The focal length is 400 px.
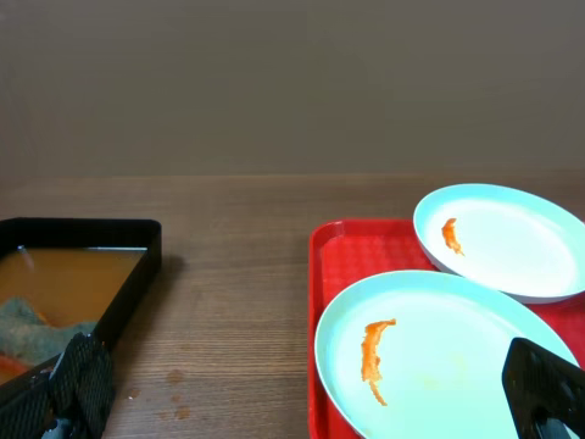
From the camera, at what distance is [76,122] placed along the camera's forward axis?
0.58m

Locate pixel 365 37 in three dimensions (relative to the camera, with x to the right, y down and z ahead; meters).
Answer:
(0.095, -0.238, 0.513)

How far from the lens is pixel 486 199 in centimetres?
46.3

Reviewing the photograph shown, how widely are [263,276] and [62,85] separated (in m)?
0.41

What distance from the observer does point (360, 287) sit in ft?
1.12

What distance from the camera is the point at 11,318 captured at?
31.4 centimetres

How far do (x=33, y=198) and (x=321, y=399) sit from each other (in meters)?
0.50

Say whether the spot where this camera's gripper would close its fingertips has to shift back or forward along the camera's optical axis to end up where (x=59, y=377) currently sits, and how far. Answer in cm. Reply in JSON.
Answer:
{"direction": "back", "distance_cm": 1.7}

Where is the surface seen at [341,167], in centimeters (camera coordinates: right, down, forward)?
(7.7, -8.0, 61.1)

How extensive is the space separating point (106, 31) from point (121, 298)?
37.9 cm

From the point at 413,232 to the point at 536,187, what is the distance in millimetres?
247

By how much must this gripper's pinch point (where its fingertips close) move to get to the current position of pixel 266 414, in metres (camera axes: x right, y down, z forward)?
(-0.020, 0.097, 0.172)

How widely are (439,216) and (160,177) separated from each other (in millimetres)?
408

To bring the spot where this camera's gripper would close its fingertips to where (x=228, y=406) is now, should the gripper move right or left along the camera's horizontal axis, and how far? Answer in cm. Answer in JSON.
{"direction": "left", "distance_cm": 4.7}

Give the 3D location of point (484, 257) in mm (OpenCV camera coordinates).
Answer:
(197, 39, 396)

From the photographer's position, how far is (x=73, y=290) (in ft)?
1.23

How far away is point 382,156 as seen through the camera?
60.0cm

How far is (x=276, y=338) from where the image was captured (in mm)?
325

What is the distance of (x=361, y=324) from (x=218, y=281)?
0.485 feet

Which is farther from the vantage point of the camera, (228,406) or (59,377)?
(228,406)

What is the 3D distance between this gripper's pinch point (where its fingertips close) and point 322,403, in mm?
196

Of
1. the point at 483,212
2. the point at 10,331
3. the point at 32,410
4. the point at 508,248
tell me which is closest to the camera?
the point at 32,410

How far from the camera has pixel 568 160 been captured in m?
0.60

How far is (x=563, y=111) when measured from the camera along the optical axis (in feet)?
1.84

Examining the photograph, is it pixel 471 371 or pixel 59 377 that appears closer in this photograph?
pixel 59 377

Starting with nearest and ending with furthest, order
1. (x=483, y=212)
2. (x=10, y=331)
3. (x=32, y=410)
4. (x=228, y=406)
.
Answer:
(x=32, y=410) → (x=228, y=406) → (x=10, y=331) → (x=483, y=212)

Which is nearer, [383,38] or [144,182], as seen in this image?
[383,38]
